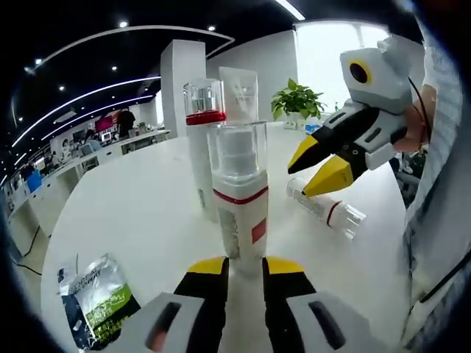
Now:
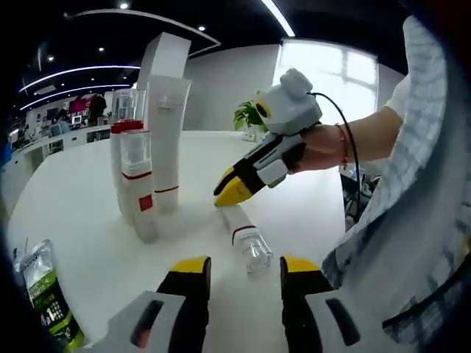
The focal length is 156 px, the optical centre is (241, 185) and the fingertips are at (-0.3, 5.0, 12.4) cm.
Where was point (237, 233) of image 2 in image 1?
[334, 209]
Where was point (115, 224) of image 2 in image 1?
[195, 221]
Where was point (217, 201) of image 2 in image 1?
[308, 189]
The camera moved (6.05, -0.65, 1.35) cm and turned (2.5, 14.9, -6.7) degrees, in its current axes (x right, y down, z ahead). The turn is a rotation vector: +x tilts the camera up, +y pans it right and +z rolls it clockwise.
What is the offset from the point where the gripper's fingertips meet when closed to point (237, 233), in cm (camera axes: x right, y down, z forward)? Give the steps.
In image 1: (334, 209)
Lens distortion: too large to triangulate
Estimated depth ≈ 16.1 cm
Right of the camera ≈ -0.5 cm
Down from the camera ≈ 5.1 cm
From the fingertips = (right, down, depth) − fingertips = (-0.5, 5.1, 16.1) − (-0.3, 5.0, 12.4) = (-0.2, 0.1, 3.7) cm
Between the fingers? no
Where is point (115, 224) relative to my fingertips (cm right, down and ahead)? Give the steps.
In image 1: (195, 221)
Lens distortion: too large to triangulate
Estimated depth ≈ 15.4 cm
Right of the camera ≈ -17.2 cm
Down from the camera ≈ 5.3 cm
From the fingertips = (right, down, depth) − fingertips = (-17.2, 5.3, 15.4) − (-0.3, 5.0, 12.4) = (-16.9, 0.3, 3.0) cm
Between the fingers? no
